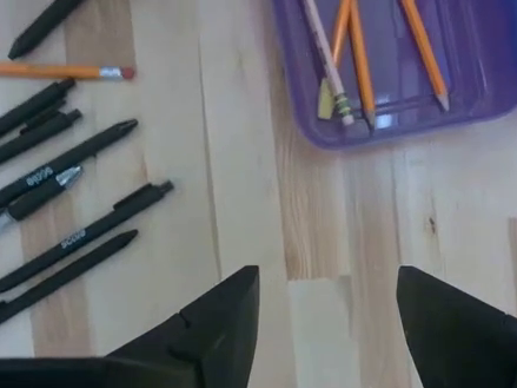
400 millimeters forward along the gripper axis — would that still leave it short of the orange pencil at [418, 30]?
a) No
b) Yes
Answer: a)
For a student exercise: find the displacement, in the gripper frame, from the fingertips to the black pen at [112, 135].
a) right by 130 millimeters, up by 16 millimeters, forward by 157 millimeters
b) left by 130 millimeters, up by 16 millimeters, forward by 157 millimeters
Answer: b)
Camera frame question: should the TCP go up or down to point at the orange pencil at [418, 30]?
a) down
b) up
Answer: b)
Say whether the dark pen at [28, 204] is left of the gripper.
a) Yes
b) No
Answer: a)
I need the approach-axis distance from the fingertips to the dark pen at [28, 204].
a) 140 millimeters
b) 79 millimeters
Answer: a)
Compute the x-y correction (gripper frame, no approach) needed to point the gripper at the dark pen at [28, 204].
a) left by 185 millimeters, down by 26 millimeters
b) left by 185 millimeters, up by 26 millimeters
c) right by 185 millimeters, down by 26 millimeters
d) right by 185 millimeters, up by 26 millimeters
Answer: a)
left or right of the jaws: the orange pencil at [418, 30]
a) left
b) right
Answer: b)
